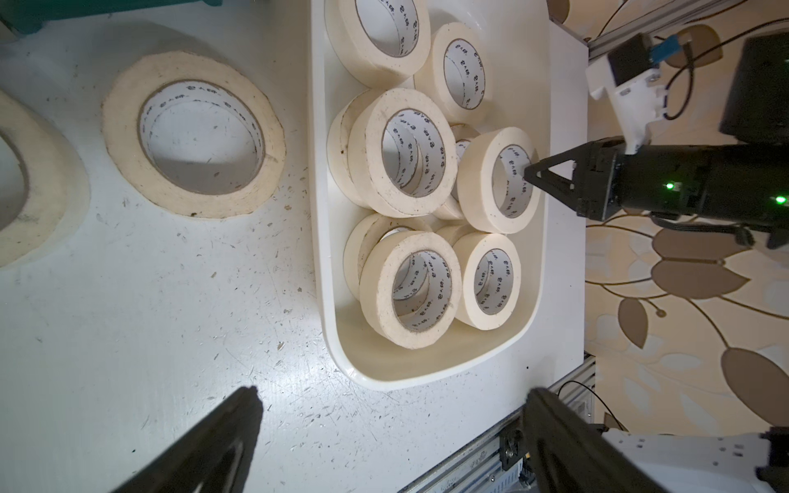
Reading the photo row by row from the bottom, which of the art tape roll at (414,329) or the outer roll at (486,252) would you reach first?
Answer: The art tape roll.
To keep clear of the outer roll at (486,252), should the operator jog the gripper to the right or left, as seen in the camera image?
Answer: Left.
